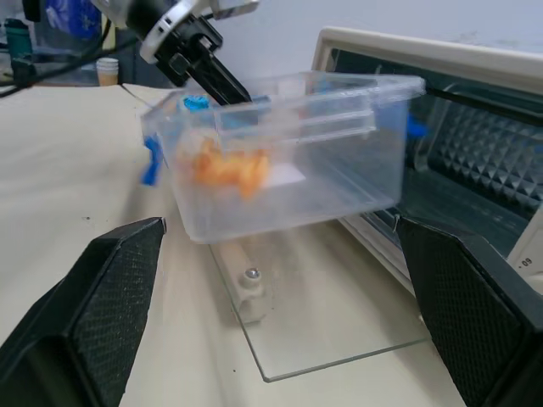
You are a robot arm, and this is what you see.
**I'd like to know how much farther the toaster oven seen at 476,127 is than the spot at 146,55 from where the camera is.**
4.0 inches

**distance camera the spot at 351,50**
12.7 inches

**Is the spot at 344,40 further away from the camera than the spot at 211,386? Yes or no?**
Yes

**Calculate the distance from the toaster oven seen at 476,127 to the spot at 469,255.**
14.6 inches

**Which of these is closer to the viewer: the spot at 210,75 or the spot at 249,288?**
The spot at 249,288

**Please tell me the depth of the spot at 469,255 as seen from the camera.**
2.7 inches

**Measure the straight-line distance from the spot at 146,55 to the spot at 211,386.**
9.6 inches

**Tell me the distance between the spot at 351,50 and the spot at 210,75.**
5.7 inches

